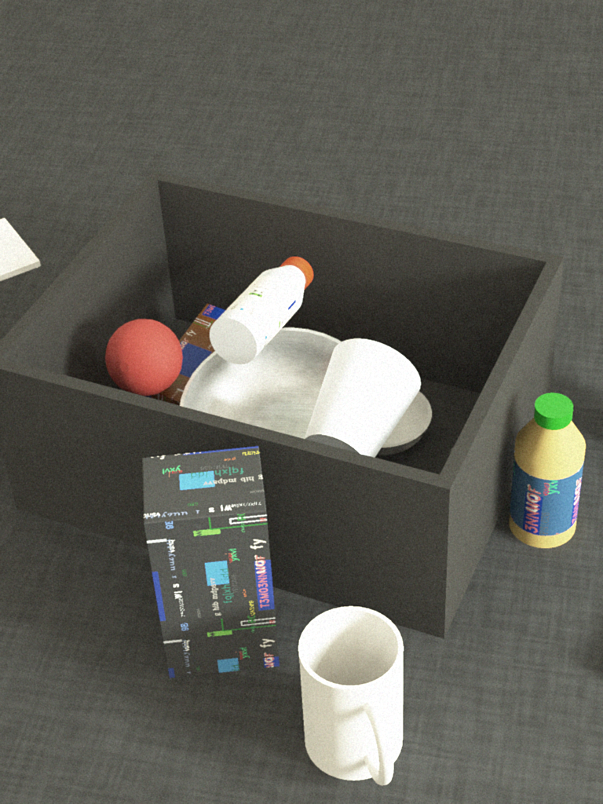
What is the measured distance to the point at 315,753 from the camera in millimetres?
1067

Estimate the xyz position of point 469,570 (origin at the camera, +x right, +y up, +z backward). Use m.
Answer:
(0.138, -0.138, -1.192)

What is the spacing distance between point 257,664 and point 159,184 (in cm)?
48.0

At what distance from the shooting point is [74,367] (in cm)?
130.1

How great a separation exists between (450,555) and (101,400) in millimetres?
298

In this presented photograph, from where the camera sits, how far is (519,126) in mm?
1727

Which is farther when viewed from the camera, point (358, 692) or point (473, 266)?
point (473, 266)

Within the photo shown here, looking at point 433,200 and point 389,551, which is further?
point 433,200

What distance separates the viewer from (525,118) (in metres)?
1.740

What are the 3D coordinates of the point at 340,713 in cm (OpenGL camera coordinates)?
(2.7, -21.7, -101.3)

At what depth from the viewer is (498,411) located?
45.01 inches

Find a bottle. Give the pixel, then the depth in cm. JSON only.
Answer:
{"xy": [546, 475], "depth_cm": 117.0}

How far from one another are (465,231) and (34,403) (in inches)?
23.14

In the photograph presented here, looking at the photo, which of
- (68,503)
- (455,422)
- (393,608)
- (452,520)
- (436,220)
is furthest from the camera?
(436,220)

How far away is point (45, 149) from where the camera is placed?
173.3 cm

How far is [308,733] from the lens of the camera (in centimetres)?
106.3

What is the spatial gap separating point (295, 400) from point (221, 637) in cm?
25.0

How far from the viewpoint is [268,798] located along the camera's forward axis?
1057mm
